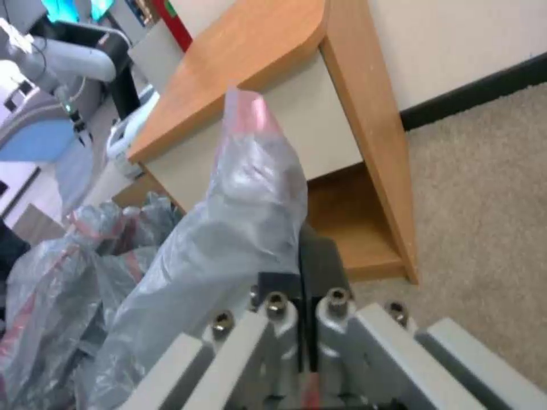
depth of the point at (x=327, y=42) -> 12.3 in.
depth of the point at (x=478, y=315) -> 19.3 in.
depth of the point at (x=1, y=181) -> 193.7 in.
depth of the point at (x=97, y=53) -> 61.8 in.
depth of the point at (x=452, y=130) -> 27.5 in.
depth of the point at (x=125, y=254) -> 31.1 in.
